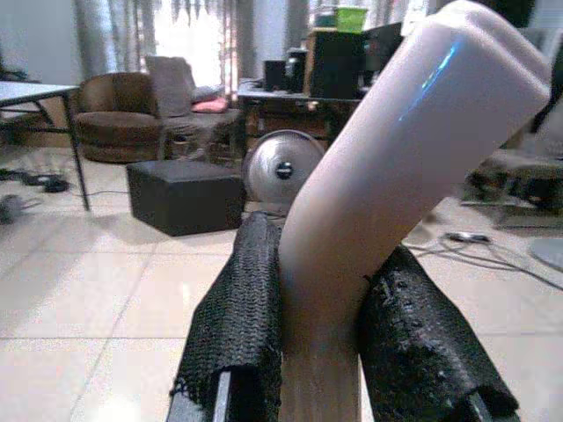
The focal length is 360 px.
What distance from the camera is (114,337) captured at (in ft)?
3.673

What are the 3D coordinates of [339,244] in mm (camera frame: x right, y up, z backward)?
(11, -7, -66)

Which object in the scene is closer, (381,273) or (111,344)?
(381,273)

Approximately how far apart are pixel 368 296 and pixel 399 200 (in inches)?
0.80

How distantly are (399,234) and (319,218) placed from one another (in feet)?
0.051

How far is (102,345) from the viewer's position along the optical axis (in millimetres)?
1089

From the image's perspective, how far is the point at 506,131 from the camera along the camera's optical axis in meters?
0.063

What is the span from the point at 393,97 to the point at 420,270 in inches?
1.60

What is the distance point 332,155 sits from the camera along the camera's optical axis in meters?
0.073

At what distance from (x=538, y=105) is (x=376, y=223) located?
36 mm

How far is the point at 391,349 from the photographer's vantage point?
0.061 meters

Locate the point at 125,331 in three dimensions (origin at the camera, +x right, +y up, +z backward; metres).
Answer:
(-0.509, -0.399, -1.149)

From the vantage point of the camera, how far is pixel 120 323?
3.855ft

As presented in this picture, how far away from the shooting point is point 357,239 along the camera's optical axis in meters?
0.065

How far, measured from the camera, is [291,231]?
77 millimetres

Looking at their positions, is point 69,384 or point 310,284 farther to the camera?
point 69,384

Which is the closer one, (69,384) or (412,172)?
(412,172)

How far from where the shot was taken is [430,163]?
0.062 metres

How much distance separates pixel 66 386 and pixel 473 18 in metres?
1.210

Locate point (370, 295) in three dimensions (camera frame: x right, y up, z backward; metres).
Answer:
(0.017, -0.017, -0.069)

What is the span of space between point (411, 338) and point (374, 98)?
43 mm
